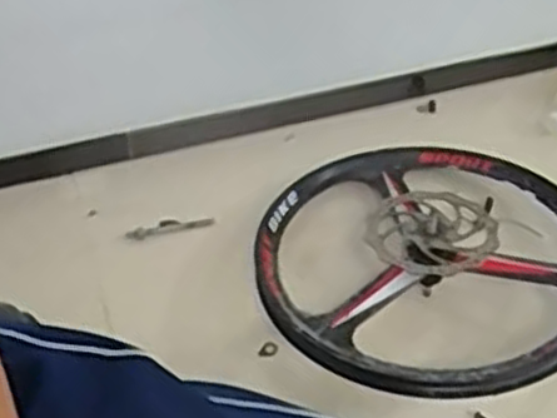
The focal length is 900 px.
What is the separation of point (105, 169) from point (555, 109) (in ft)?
2.081

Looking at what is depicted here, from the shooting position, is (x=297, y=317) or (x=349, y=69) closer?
(x=297, y=317)

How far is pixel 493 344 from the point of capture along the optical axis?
1.167 metres

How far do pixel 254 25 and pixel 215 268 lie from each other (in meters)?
0.317

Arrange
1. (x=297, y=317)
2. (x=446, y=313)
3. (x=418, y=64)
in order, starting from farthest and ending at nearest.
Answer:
(x=418, y=64)
(x=446, y=313)
(x=297, y=317)

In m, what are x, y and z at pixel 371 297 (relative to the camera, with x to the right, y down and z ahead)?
(0.103, 0.099, 1.002)

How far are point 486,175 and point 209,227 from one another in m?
0.378

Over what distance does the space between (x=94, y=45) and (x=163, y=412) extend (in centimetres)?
69.8

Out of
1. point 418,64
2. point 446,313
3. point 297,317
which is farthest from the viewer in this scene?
point 418,64

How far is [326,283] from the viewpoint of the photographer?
113.3 centimetres

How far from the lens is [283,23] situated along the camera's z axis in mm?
1195

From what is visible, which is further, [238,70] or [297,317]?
[238,70]

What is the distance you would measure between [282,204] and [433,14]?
0.401 m

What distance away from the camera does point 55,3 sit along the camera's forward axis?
102.4 centimetres

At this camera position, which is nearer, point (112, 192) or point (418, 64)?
point (112, 192)

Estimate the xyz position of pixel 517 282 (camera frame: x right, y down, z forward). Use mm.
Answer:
(295, 90, 1100)

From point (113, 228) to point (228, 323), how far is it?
0.653 feet

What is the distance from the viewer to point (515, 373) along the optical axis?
0.918 meters

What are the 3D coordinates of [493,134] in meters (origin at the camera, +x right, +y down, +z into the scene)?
(0.311, -0.108, 1.294)

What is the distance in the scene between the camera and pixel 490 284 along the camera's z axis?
112.0cm

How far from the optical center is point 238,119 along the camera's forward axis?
4.002 ft

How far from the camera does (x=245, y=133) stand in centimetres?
122.3

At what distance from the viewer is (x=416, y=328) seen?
119.5 centimetres
